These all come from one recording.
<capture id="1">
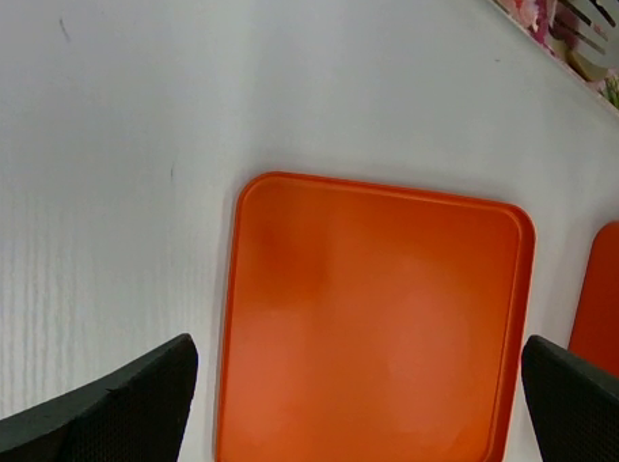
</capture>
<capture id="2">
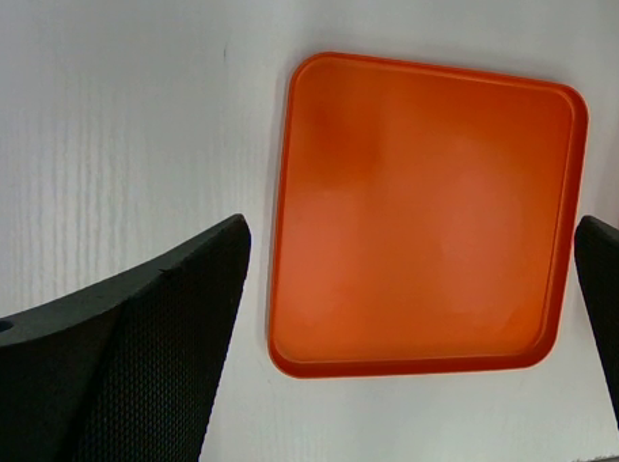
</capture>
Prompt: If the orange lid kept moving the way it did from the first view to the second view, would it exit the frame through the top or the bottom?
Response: the top

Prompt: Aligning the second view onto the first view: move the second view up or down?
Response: down

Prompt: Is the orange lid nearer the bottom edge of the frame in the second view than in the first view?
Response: no

